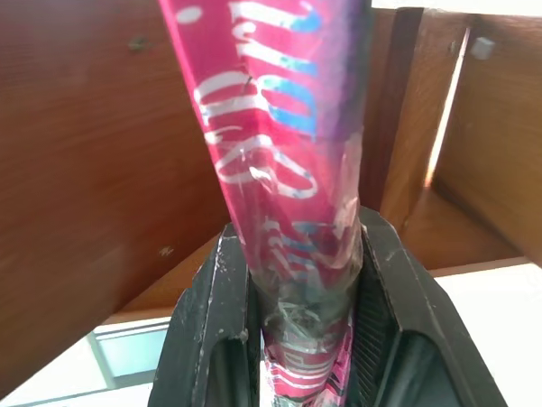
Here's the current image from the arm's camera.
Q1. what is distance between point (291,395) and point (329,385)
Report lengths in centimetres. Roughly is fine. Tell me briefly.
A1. Straight-line distance, point (291,395) to point (329,385): 1 cm.

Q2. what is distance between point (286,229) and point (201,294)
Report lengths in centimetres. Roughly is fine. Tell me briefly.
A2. Straight-line distance, point (286,229) to point (201,294): 2 cm.

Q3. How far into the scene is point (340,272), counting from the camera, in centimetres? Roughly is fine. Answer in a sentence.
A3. The depth of point (340,272) is 6 cm.

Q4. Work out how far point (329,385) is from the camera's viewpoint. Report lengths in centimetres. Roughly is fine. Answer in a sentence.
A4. The estimated depth of point (329,385) from the camera is 8 cm.

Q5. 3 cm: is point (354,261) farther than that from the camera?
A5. yes

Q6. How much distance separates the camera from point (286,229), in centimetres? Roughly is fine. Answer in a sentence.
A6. Seen from the camera, point (286,229) lies at a depth of 6 cm.

